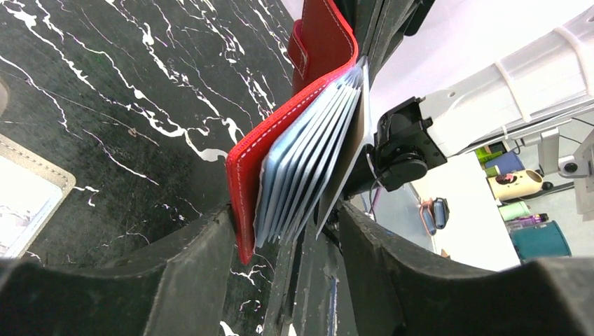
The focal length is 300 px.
What's the camera's distance to pixel <29, 134>?
Options: 7.4cm | 15.2cm
15.2cm
Roughly how far is pixel <550, 242> from pixel <29, 134> in the actual scene?
Options: 276.0cm | 127.6cm
276.0cm
What's the depth of pixel <285, 204> in this frame?
Options: 20.1cm | 12.9cm
12.9cm
please estimate depth for pixel <305, 113>
Options: 12.1cm | 53.2cm | 19.8cm | 32.4cm
12.1cm
Report the depth difference of pixel <550, 242> with respect to pixel <83, 64>.
Options: 385.0cm | 187.8cm
187.8cm
What's the 3D distance pixel <258, 200> to pixel <285, 204>?
1.1cm.
How far into the scene is pixel <258, 200>, counting from the camera?
Options: 12.7cm | 21.3cm
12.7cm
